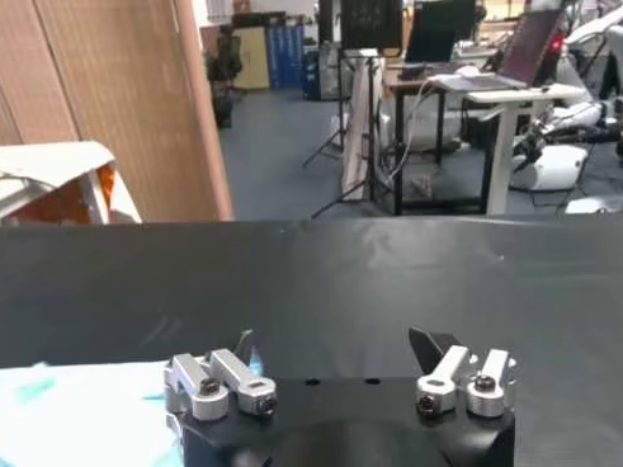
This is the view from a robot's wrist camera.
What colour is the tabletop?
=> Black
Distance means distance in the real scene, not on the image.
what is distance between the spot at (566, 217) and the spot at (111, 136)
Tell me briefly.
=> Estimated: 182.8 cm.
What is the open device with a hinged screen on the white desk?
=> A laptop
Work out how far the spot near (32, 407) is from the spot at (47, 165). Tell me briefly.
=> Somewhere around 90.1 cm.
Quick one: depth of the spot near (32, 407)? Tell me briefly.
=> It's roughly 32.7 cm from the lens.
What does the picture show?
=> A robot gripper over a black tabletop with a white and light-blue item at the lower left, and a cluttered workshop with desks and equipment behind.
